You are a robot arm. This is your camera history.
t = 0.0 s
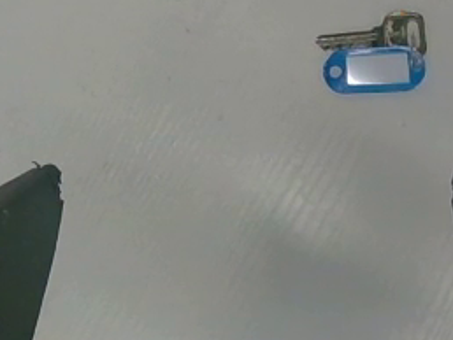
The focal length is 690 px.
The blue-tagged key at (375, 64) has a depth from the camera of 0.325 m.
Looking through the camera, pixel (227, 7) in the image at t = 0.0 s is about 0.344 m away.
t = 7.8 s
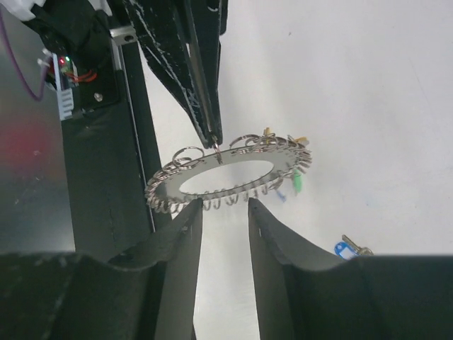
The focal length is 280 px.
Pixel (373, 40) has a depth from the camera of 0.469 m.
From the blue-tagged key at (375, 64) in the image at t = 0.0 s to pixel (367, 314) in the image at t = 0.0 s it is 0.118 m.
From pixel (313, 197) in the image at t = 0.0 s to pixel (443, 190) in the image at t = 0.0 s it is 0.061 m.
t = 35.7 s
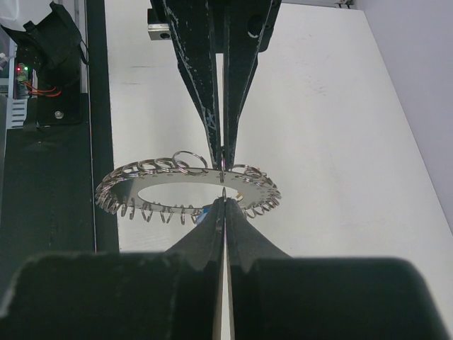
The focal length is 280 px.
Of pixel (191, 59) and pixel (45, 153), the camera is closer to pixel (191, 59).
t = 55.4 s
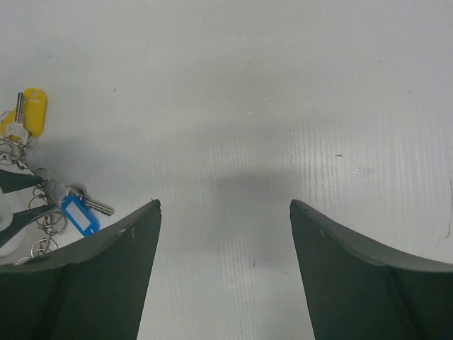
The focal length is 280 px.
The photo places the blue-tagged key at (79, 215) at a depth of 0.267 m.
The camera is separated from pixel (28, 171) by 0.273 m.
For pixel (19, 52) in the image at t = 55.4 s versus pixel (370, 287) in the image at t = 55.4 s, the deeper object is pixel (19, 52) in the image at t = 55.4 s.
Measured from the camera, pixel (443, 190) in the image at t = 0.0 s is 0.316 m away.
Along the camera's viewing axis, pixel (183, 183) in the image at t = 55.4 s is 0.252 m out.
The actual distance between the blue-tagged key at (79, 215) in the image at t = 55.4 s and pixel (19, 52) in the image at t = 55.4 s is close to 0.173 m.
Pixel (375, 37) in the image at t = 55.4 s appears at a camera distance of 0.224 m.
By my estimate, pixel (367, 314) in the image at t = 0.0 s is 0.319 m from the camera.
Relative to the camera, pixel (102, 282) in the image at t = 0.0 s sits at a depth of 0.344 m.
